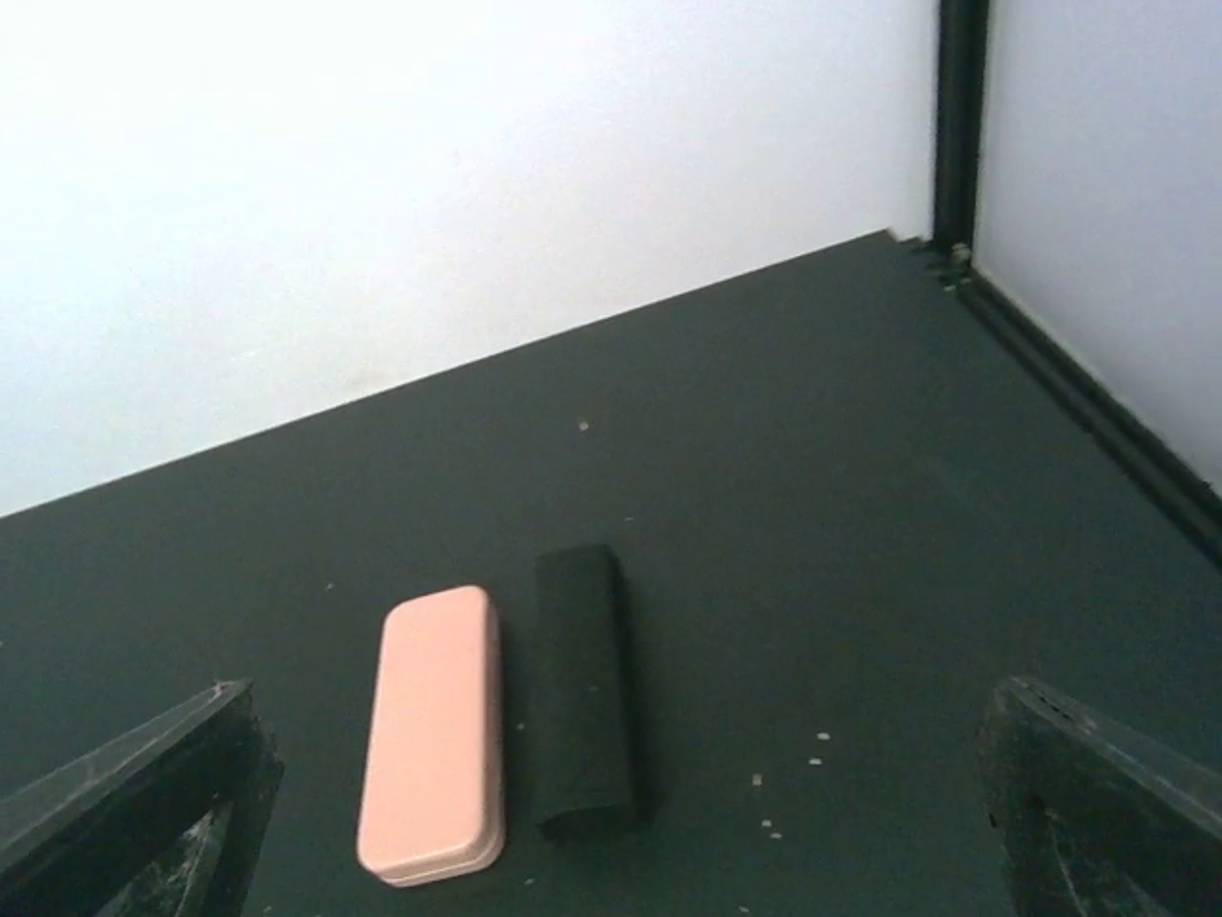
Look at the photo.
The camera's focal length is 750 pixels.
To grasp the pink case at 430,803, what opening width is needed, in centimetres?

around 7.3 centimetres

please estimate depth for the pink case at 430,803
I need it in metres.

around 0.378 metres

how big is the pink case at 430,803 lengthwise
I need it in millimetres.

around 161 millimetres

